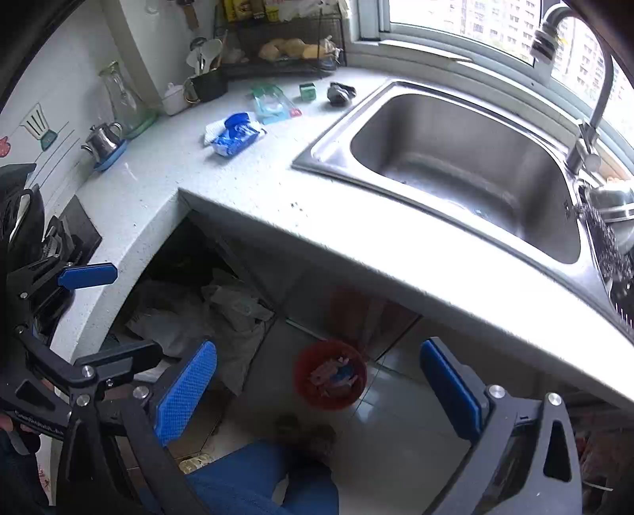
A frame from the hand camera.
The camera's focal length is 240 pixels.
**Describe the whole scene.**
A kitchen corner with a white speckled counter, a steel sink by a window, and a few packets, a small metal pot and a glass bottle on the counter. Below the counter are a red container with rubbish in it and some pale bags on a tiled floor. Black grippers with blue pads reach in from the sides, and a person's jeans show at the bottom.

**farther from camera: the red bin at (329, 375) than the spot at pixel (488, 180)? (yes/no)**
Yes

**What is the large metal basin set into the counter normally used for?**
Washing dishes and food

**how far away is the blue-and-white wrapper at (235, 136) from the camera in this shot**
~0.312 meters

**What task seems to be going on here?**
Possibly clearing rubbish off the kitchen counter

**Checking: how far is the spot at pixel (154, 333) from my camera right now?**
~0.488 meters

